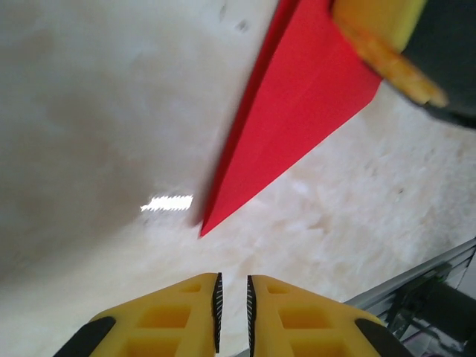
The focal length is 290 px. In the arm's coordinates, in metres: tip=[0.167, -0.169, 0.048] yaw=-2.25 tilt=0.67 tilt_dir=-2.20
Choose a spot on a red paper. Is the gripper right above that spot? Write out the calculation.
Red paper: pixel (309, 83)
Where the gripper would land: (177, 233)
Gap right in the picture ≈ 0.071 m
Gap up in the picture ≈ 0.055 m
Picture right, in the arm's axes = (cos(yaw), sin(yaw)) = (cos(-2.25), sin(-2.25)) = (-0.628, -0.778)
Picture up, in the arm's axes = (-sin(yaw), cos(yaw)) = (0.778, -0.628)
Move = gap right × picture right + gap up × picture up = 0.071 × (-0.628, -0.778) + 0.055 × (0.778, -0.628) = (-0.002, -0.090) m
Target = tip + move = (0.167, -0.169) + (-0.002, -0.090) = (0.165, -0.259) m
Length of the move = √((-0.002)² + (-0.090)²) = 0.090 m
Lined up (within 0.02 m)? 0.090 ≥ 0.02, so no
